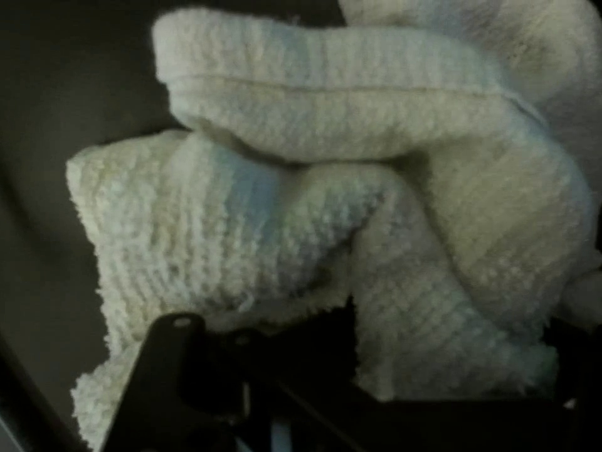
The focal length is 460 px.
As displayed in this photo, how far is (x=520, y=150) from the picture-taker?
107mm

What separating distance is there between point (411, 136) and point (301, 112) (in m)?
0.027

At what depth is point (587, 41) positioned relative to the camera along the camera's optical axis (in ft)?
0.340

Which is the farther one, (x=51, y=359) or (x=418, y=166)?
(x=51, y=359)

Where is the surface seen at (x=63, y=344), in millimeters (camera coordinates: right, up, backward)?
(-90, -45, -179)

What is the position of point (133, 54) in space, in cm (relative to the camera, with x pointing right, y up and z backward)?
(-4.7, 4.8, -13.3)

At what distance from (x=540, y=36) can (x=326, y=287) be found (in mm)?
81

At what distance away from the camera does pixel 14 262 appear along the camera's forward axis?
0.167 meters

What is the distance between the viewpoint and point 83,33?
13.3 cm

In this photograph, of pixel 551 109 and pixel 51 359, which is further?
pixel 51 359

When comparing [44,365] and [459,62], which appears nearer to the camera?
[459,62]

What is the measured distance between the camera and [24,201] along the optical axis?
0.514 feet

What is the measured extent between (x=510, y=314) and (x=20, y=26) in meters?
0.154

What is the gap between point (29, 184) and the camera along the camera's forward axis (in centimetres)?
15.4

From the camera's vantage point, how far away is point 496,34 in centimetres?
11.1

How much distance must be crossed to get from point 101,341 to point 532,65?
0.554 feet

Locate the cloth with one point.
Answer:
(321,208)

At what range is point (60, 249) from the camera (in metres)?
0.162
